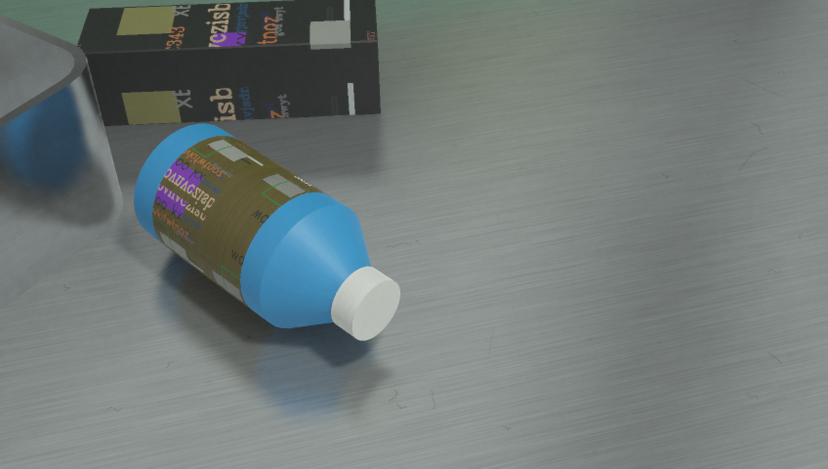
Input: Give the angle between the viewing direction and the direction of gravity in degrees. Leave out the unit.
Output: 48
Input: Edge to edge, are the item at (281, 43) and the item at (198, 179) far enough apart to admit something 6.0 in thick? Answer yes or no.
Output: No
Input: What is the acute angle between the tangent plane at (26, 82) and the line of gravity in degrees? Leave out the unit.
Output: 0
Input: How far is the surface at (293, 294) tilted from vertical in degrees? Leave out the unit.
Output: 14
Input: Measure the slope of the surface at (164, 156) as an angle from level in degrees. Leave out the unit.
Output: 26
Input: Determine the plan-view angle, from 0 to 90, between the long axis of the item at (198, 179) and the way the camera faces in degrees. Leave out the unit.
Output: 47
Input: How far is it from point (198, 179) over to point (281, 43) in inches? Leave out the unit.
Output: 5.3
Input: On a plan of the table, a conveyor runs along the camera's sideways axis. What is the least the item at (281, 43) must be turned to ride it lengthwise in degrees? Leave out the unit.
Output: 3
